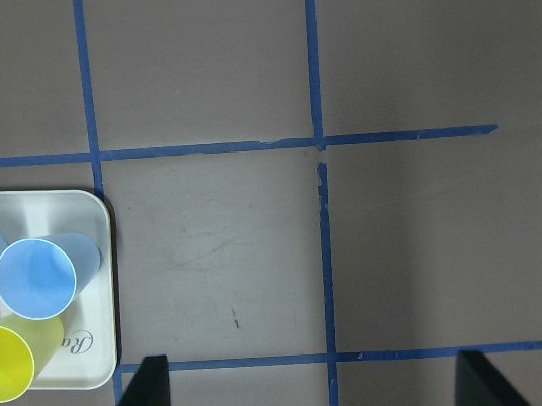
The point at (454, 374) is how far from the point at (226, 75)? Report lengths in cm. Digits only. -> 40.7
Between the point at (312, 179) and the point at (245, 49), how far is it? Report lengths in cm. Digits only. -> 15.0
Please compute the straight-line distance between the point at (338, 295) and the point at (207, 217). Report lengths in cm. Digits only. -> 16.4
